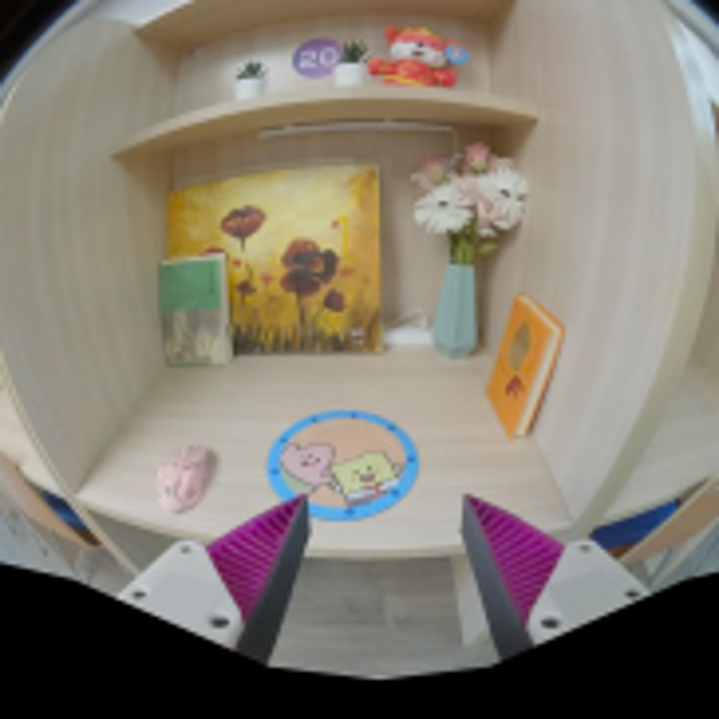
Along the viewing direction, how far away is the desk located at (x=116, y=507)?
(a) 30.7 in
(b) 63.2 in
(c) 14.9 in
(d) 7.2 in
(c)
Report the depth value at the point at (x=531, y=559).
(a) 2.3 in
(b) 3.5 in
(b)
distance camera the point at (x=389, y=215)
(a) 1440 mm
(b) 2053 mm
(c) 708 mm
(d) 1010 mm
(c)
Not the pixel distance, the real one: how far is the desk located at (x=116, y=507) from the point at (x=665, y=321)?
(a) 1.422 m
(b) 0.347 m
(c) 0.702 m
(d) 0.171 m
(c)
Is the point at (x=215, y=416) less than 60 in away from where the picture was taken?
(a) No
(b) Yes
(b)
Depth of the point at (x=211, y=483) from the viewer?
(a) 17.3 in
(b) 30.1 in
(a)
